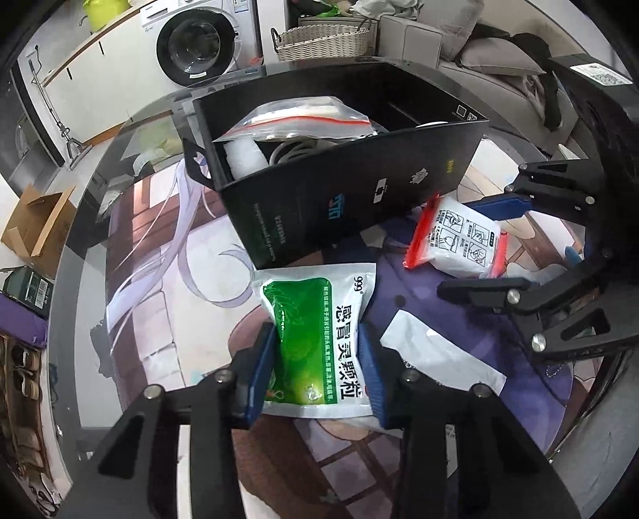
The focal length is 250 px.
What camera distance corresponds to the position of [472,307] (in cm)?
13.2

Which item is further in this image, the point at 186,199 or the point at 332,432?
the point at 186,199

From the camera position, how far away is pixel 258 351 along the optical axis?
9.5 cm

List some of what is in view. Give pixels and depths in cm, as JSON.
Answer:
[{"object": "zip bag", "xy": [303, 119], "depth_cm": 10.5}, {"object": "printed mat", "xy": [171, 303], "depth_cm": 13.8}]

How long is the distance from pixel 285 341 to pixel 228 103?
0.548ft

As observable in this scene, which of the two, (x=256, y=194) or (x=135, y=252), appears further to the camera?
(x=135, y=252)

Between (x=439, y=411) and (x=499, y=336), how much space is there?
0.341ft

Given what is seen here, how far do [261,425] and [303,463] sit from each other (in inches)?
1.19

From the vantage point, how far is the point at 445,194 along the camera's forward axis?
17.6 centimetres

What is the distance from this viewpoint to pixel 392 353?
3.62 inches

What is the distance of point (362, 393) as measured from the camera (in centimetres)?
10.7

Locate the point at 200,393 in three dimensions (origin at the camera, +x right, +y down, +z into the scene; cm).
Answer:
(-3.8, 4.2, 6.5)

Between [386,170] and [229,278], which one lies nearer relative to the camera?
[386,170]

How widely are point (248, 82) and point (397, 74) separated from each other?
13.0 cm

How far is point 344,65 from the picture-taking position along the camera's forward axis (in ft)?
0.507

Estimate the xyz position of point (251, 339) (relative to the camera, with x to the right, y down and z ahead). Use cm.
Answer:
(-3.7, 4.1, 12.8)

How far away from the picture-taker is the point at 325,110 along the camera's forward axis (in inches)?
4.33

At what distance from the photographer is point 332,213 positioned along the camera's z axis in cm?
12.7
